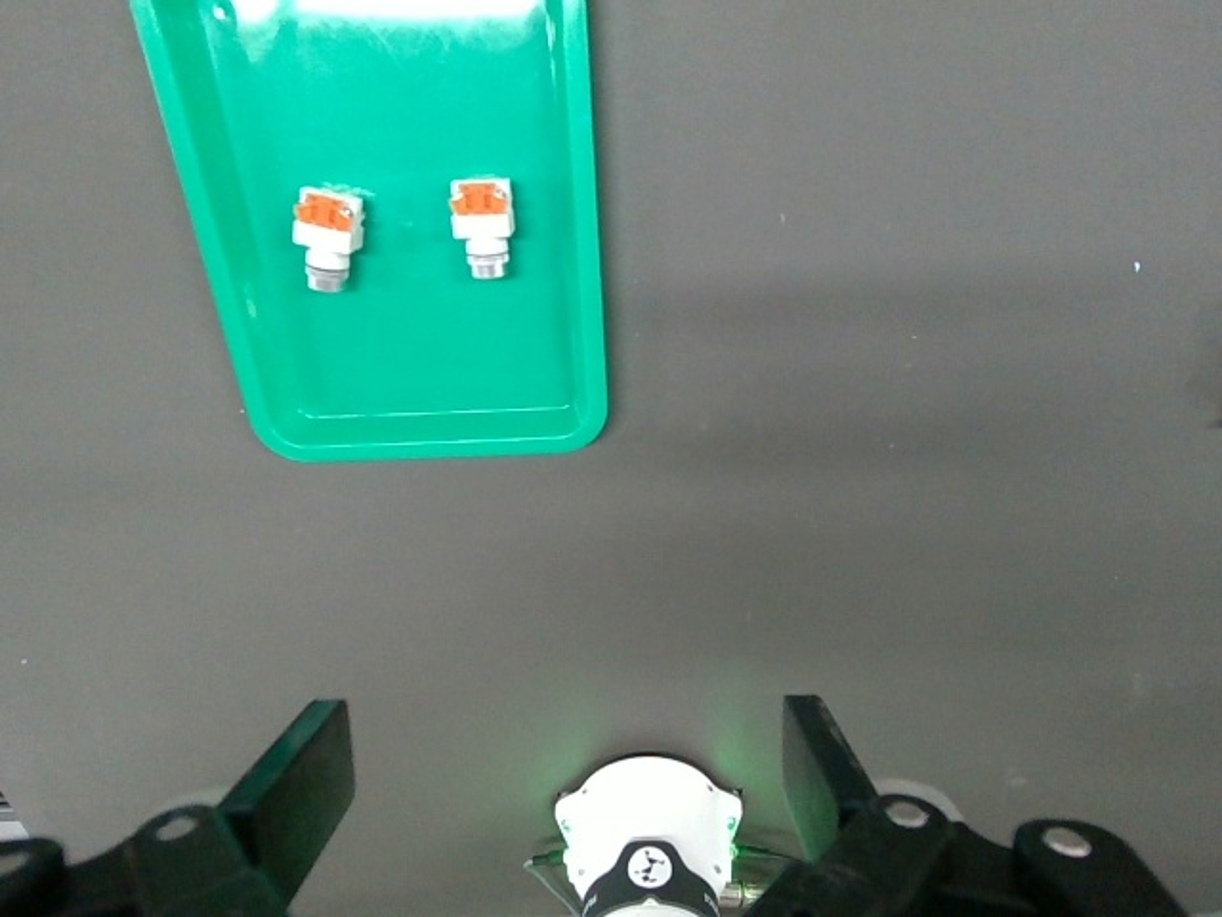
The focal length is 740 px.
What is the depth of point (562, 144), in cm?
47.9
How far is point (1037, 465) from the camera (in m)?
0.578
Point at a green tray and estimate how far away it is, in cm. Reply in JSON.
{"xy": [388, 100], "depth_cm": 47.2}
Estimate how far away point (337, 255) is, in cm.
48.8
